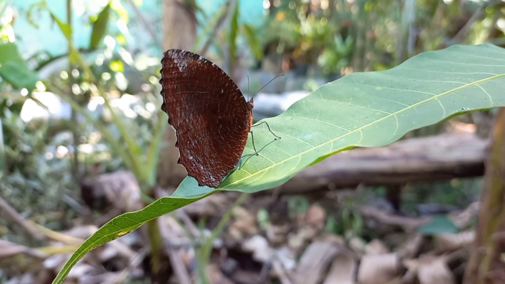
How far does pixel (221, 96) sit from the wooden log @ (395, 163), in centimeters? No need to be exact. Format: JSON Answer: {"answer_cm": 53}
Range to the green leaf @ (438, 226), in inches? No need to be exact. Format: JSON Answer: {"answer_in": 24}
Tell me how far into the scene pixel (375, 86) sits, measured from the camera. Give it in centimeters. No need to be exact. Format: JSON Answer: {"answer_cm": 27}
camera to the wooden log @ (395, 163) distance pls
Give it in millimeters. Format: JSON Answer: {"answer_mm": 764}
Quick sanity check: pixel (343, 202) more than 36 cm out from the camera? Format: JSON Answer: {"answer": true}
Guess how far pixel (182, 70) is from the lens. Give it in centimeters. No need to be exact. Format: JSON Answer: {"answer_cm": 30}
